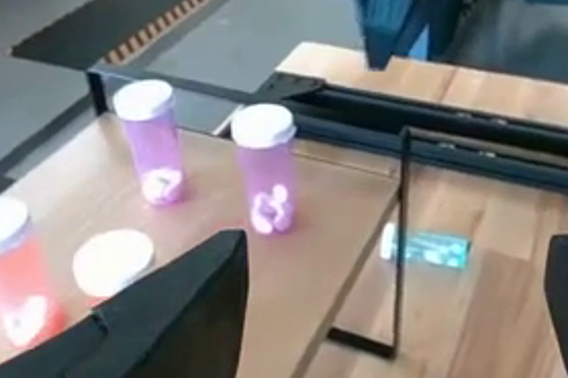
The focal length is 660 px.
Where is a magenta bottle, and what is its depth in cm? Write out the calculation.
Location: (144, 101)
Edges: (139, 83), (169, 202)
Apparent span = sqrt((169 - 139)^2 + (202 - 83)^2) = 123 px
Real span ≈ 6.2 cm
Depth = focal length * real span / apparent span = 660 * 6.2 / 123 = 33.3 cm
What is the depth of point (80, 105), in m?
2.301
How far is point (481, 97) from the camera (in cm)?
70.0
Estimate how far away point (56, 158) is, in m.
0.378
